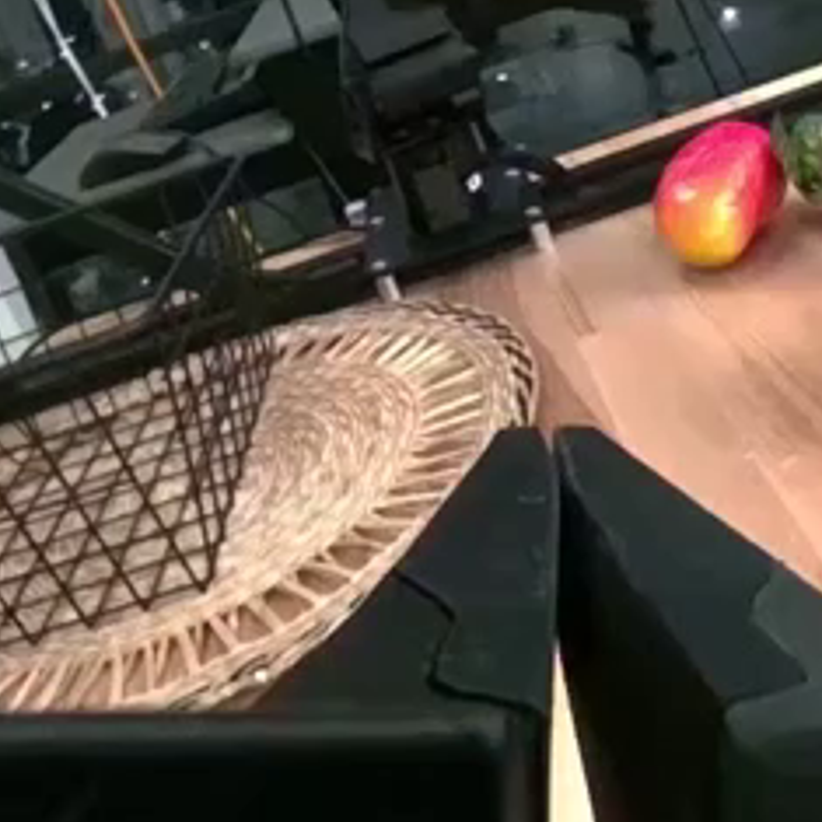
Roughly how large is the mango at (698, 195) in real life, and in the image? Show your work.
Physical size ≈ 6.7 cm
Edge pixels: (655, 195), (778, 195)
Size in the image = 778 − 655 = 123 px
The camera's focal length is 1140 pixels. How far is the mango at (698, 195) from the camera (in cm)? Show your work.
Depth = focal length × physical size ÷ size in the image = 1140 × 6.7 ÷ 123 = 62.1 cm
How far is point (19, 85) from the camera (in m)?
3.698
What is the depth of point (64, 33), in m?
3.661
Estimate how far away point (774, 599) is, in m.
0.070
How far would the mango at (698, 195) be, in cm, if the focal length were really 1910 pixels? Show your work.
Depth = focal length × physical size ÷ size in the image = 1910 × 6.7 ÷ 123 = 104.0 cm
